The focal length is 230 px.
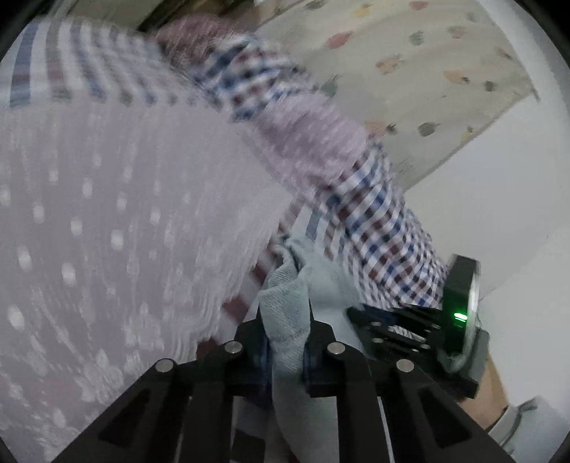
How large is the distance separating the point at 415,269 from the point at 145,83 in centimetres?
79.4

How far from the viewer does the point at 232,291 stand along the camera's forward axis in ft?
0.570

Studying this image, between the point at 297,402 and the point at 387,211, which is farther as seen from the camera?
the point at 387,211

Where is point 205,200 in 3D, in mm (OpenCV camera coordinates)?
(-78, -31, 213)

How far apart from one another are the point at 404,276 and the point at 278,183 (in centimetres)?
48.7

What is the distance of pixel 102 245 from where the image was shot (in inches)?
4.04

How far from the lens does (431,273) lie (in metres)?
0.642

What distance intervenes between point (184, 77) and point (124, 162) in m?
0.353

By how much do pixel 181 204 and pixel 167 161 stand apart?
5.5cm

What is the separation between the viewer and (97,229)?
0.340ft

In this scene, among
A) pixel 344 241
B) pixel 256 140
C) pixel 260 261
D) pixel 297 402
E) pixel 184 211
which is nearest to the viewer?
pixel 297 402

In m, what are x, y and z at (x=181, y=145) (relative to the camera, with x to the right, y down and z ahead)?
(-0.120, -0.101, 0.230)

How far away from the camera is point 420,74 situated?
73.5 cm

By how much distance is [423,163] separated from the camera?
2.976ft

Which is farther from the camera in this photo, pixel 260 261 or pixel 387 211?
pixel 387 211

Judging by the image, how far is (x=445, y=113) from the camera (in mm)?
782

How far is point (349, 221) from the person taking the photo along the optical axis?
0.561m

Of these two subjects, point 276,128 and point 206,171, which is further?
point 276,128

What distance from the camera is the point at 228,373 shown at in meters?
0.066

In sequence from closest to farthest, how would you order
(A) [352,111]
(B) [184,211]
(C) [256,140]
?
(B) [184,211] < (C) [256,140] < (A) [352,111]

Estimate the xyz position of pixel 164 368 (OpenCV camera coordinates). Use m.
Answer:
(-0.043, 0.048, 0.060)

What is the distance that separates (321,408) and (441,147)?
1187mm

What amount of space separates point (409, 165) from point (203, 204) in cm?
102.5
